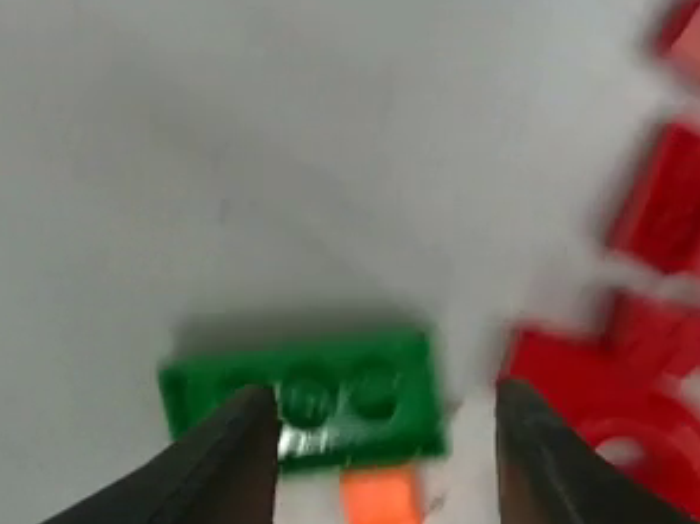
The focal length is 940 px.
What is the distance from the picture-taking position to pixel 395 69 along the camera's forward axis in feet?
0.718

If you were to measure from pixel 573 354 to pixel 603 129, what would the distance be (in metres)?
0.053

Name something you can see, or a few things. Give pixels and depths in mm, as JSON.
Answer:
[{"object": "green plate", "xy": [307, 392], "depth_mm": 224}, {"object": "tiny orange brick", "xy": [387, 510], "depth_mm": 226}]

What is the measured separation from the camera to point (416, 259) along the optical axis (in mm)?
226

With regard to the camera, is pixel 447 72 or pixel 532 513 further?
pixel 447 72

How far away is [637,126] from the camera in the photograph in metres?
0.216

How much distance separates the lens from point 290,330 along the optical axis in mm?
232

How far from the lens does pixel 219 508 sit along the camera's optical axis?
103 millimetres

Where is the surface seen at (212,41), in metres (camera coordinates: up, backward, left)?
(0.051, -0.221, 0.032)

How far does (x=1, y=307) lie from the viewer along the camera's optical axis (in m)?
0.237

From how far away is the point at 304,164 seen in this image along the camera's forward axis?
22.5 centimetres

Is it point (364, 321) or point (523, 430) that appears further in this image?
point (364, 321)

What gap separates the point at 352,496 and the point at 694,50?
0.430 feet

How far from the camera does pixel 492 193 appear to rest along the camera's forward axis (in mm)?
222

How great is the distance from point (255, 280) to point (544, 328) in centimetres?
7.1

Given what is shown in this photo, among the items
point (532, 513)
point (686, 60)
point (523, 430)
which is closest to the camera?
point (532, 513)

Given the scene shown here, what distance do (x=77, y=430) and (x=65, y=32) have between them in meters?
0.098

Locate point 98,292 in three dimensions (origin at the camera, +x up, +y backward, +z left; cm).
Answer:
(-0.8, -23.4, 6.1)
